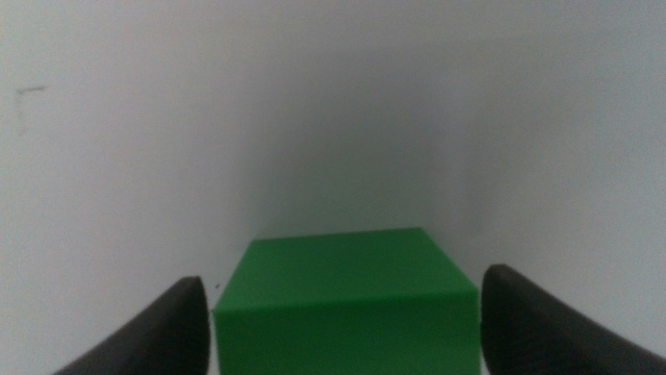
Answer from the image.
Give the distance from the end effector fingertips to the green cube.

2.3 cm

